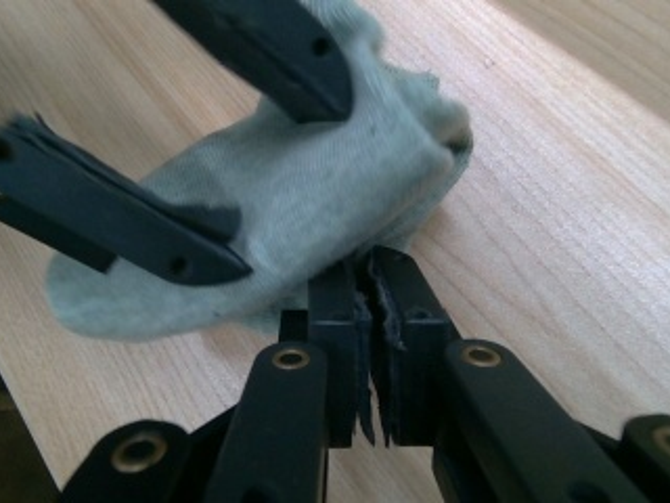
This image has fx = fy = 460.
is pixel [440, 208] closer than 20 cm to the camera Yep.
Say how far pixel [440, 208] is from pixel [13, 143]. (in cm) Roughly 9.1 cm.
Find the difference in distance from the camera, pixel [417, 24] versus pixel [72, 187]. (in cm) Roughly 7.3 cm.
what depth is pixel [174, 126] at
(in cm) Roughly 13.6 cm.
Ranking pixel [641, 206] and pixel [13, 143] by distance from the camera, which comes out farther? Pixel [641, 206].
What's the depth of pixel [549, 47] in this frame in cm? Roughly 12.3 cm.
